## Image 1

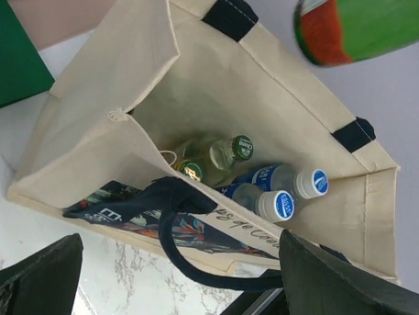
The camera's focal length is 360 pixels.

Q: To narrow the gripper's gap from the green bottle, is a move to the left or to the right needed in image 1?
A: right
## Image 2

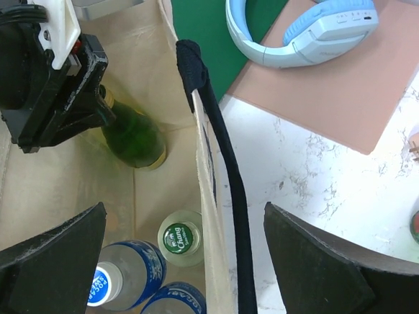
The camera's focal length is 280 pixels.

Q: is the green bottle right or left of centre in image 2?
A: left
